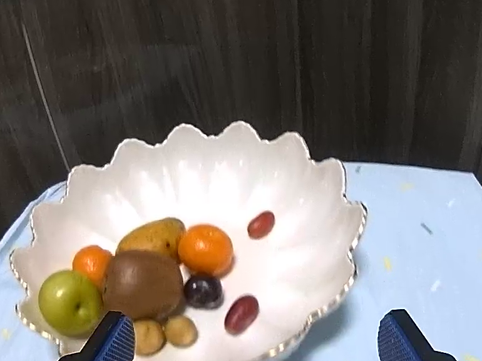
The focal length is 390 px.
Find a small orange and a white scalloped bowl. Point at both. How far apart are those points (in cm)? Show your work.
Small orange: at (206, 247), depth ≈ 30.1 cm
White scalloped bowl: at (223, 179), depth ≈ 39.1 cm
Difference across the image ≈ 6.1 cm
Depth difference = 39.1 − 30.1 = 9.0 cm
Distance = √(difference across the image² + depth difference²) = √(6.1² + 9.0²) = 10.9 cm
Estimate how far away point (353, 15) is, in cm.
49.9
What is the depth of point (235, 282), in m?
0.32
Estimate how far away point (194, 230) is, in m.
0.31
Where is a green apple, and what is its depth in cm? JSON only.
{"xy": [67, 298], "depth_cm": 23.8}
